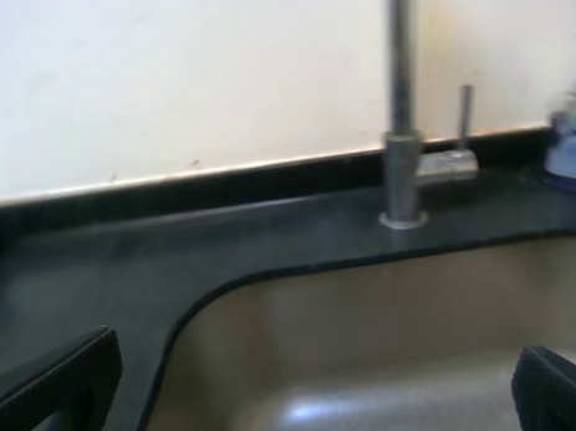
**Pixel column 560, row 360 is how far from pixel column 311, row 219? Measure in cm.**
36.3 cm

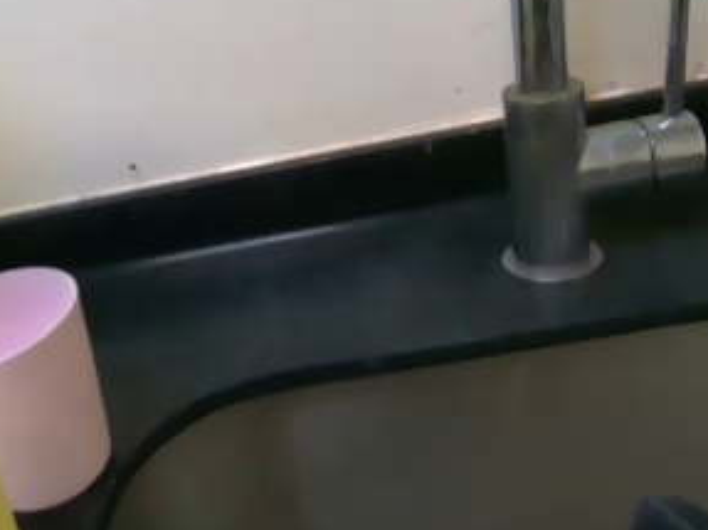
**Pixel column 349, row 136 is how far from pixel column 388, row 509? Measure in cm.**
21.1 cm

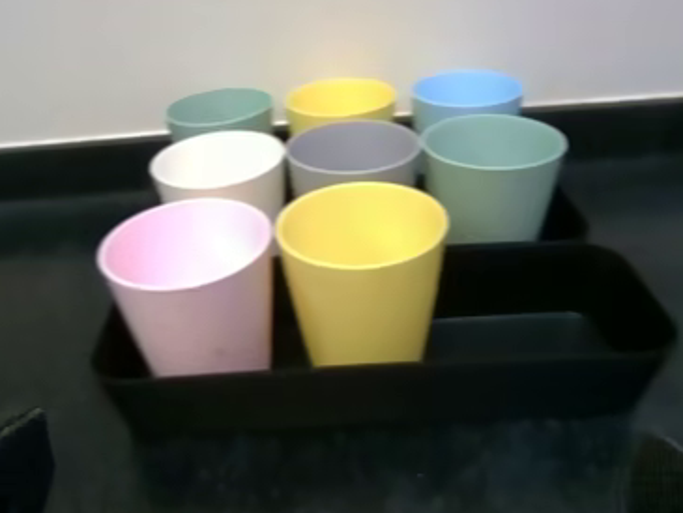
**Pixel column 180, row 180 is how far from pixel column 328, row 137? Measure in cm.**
9.4 cm

